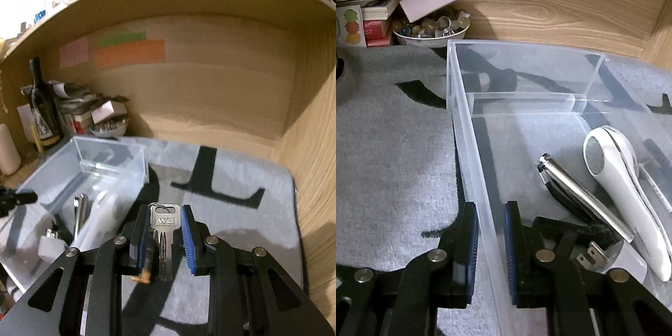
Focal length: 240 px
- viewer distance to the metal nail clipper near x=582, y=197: 17.3 cm.
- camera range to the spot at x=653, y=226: 15.4 cm.
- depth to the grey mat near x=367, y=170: 17.6 cm.
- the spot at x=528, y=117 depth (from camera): 24.5 cm.
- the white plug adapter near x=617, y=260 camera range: 13.2 cm.
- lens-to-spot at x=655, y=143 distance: 17.2 cm.
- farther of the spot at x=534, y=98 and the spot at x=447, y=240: The spot at x=534, y=98.
